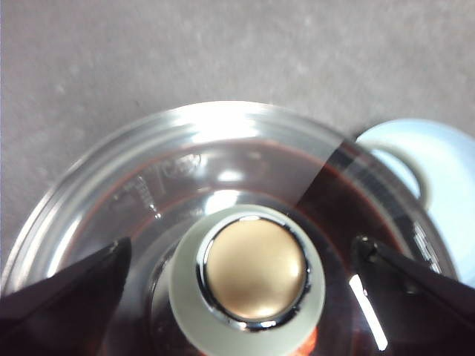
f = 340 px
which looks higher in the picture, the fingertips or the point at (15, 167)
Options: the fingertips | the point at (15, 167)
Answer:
the point at (15, 167)
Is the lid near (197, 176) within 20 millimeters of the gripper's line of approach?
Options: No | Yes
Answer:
No
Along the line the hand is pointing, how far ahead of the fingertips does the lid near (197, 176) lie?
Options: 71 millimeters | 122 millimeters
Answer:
122 millimeters
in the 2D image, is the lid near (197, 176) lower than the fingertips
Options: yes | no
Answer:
no
